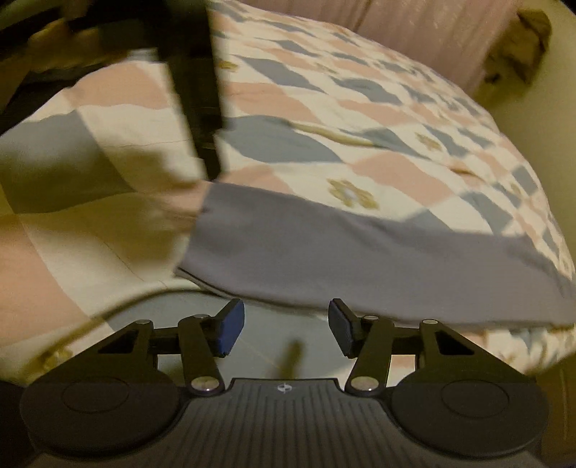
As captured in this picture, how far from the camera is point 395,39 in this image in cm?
133.1

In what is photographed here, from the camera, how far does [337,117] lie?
0.463m

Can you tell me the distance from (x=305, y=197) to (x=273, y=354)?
164 mm

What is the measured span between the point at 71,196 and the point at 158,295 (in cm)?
12.3

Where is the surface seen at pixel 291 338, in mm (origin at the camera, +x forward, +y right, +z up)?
(199, 4, -70)

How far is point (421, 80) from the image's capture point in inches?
35.52

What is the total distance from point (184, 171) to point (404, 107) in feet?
2.166

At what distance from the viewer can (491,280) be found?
0.304 m

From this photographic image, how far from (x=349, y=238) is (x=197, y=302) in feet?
0.504

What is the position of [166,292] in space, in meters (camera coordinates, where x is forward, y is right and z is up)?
(0.192, -0.091, -0.035)

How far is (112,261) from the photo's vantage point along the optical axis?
179mm

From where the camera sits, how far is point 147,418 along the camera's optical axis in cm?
4.2

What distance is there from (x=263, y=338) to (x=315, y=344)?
0.041 meters

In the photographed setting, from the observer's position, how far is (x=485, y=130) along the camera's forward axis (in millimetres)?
790

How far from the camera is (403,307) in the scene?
0.779ft

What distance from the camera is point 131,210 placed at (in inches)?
8.00

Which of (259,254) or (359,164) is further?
(359,164)

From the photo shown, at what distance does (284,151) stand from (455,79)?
85.50 inches

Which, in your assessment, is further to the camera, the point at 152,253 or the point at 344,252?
the point at 344,252

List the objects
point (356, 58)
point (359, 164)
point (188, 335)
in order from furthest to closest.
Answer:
1. point (356, 58)
2. point (359, 164)
3. point (188, 335)

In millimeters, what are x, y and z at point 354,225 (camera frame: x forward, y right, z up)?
(273, 70, 22)

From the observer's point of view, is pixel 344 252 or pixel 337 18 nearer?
pixel 344 252

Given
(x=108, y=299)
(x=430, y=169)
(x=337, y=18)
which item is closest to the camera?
(x=108, y=299)
